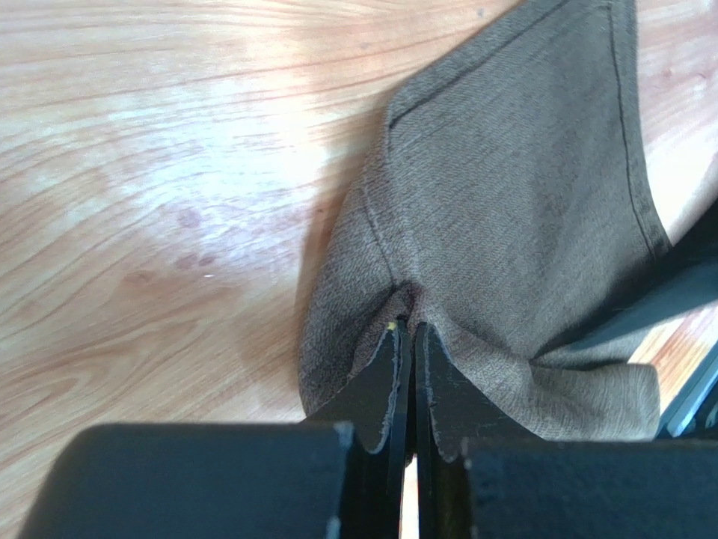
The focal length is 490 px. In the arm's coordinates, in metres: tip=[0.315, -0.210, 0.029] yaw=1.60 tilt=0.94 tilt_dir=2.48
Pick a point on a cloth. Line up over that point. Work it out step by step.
Cloth: pixel (496, 230)
Spot straight below the gripper: (375, 321)
Offset right in the picture ≈ 0.064 m
Offset up in the picture ≈ 0.025 m
Picture right, in the arm's axes = (cos(yaw), sin(yaw)) = (cos(1.60), sin(1.60)) = (-0.029, 1.000)
Picture up, in the arm's axes = (-sin(yaw), cos(yaw)) = (-1.000, -0.029)
Move = offset right × picture right + offset up × picture up = 0.064 × (-0.029, 1.000) + 0.025 × (-1.000, -0.029) = (-0.027, 0.063) m
New position = tip + move = (0.315, -0.210) + (-0.027, 0.063) = (0.288, -0.147) m
Distance to move = √((-0.027)² + 0.063²) = 0.069 m
Lined up before the move (within 0.02 m)? 0.069 ≥ 0.02, so no
